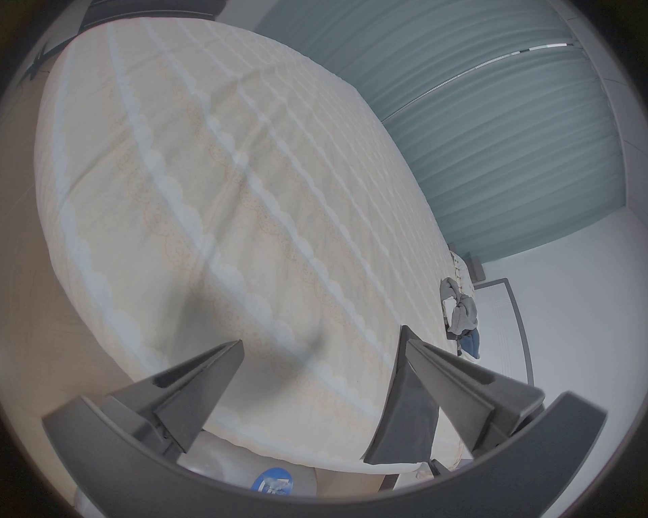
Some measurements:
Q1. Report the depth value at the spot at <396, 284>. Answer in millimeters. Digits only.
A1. 308

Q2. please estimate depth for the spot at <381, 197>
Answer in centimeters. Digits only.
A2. 38.7

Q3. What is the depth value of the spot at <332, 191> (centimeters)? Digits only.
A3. 24.5

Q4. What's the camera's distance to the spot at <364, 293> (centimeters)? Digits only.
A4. 22.7

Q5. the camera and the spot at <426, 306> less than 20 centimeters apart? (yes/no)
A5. no

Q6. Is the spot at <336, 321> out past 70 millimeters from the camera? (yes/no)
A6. yes

